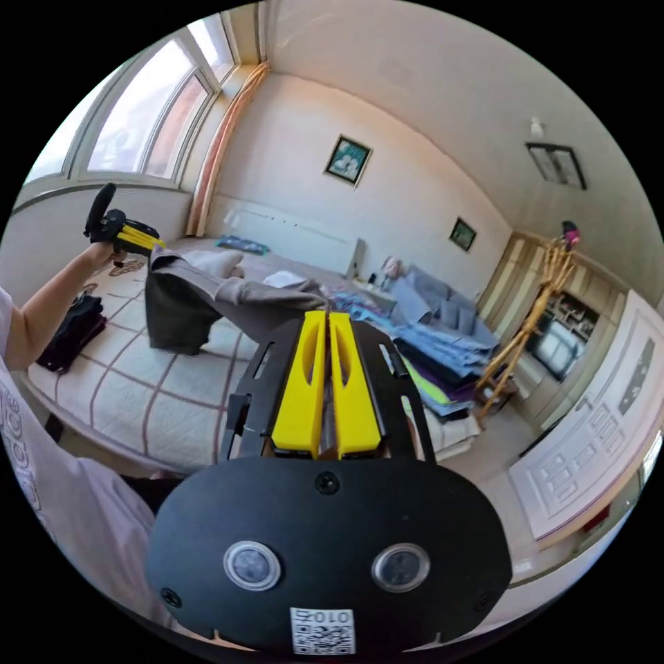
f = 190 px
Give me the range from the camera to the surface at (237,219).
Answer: roughly 2.03 m
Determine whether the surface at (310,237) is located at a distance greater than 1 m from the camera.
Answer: yep
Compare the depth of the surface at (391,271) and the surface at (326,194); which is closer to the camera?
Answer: the surface at (326,194)
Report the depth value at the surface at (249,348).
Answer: roughly 0.66 m
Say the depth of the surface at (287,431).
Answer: roughly 0.06 m
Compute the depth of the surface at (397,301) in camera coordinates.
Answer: roughly 2.58 m
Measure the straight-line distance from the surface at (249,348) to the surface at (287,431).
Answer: roughly 0.66 m
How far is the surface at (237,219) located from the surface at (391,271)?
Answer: roughly 2.19 m
